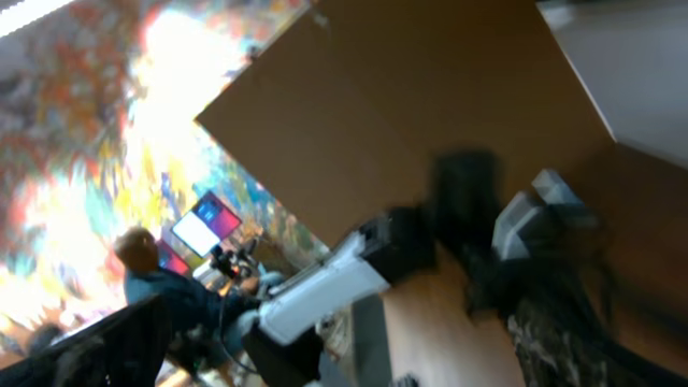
<question>Tell me if the spot at x=105, y=299 is nearer to the camera than 7700mm. True or false?</question>
<answer>True.</answer>
<question>From where this photo was taken, how far away is the spot at x=230, y=44? A rough figure will do.</question>
<answer>2409mm.</answer>
<question>how far away is the spot at x=366, y=69 from the spot at x=368, y=97
A rough figure will do.</question>
<answer>67mm.</answer>
<question>Range to the spot at x=377, y=129? A rough figure will do.</question>
<answer>910mm.</answer>
<question>I need to know if the spot at x=296, y=347 is closer than 300mm to the camera. True or false?</question>
<answer>False.</answer>
